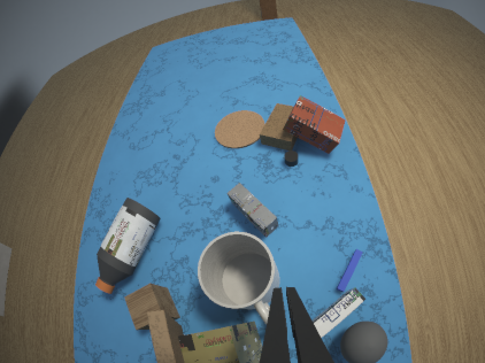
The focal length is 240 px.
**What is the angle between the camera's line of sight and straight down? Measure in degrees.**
33

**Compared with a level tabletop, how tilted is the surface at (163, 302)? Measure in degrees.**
89

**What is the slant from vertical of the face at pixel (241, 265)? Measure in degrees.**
90

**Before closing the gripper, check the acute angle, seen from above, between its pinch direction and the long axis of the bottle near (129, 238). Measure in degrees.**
66

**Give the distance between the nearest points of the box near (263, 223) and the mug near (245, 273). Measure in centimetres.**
2.4

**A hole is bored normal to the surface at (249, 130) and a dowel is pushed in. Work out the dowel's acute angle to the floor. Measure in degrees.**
90

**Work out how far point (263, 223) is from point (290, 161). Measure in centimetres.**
12.0

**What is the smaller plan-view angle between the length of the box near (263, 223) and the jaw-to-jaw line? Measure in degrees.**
49

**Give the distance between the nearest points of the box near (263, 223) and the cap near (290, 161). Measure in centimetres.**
8.4

